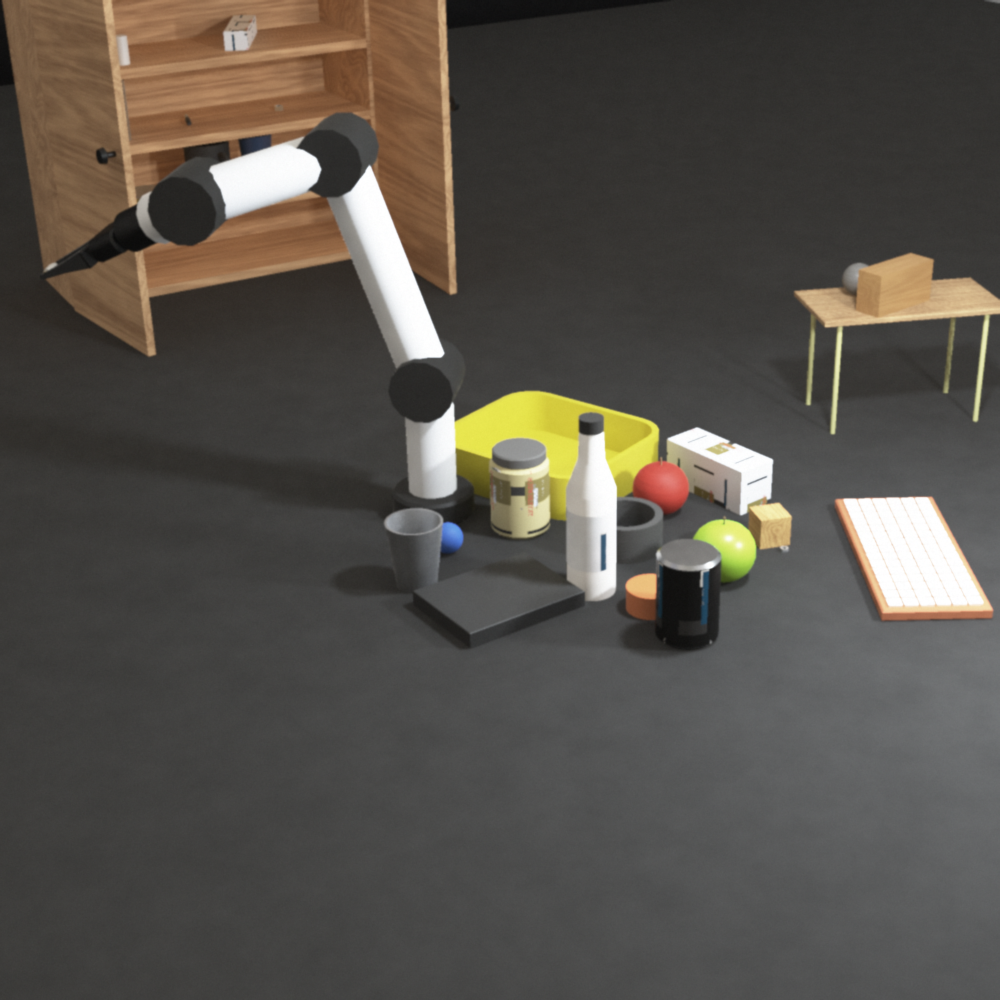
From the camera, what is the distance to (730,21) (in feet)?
17.834

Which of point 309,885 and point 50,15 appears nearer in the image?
point 309,885

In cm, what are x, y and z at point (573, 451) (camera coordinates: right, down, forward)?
(10.7, -7.1, 238.0)

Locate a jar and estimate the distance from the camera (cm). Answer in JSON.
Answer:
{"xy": [519, 488], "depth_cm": 210.3}

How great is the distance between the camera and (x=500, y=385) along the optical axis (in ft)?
8.605

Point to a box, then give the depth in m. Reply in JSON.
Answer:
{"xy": [498, 599], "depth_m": 1.961}

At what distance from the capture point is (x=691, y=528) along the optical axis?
7.084ft

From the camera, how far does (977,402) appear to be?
2.435 meters

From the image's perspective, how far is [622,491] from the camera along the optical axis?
2242 millimetres

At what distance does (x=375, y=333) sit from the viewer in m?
2.852

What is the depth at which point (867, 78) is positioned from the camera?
15.081ft

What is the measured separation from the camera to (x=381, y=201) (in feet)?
6.692

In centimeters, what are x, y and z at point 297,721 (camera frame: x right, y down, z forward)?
(-22.0, 24.0, 177.5)

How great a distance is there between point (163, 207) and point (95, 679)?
55.8 cm

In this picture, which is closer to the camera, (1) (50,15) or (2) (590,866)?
(2) (590,866)

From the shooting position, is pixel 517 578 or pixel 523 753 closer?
pixel 523 753

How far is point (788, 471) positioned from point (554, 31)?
340.1 cm

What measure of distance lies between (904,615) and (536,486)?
491 mm

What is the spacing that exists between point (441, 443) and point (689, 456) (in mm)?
347
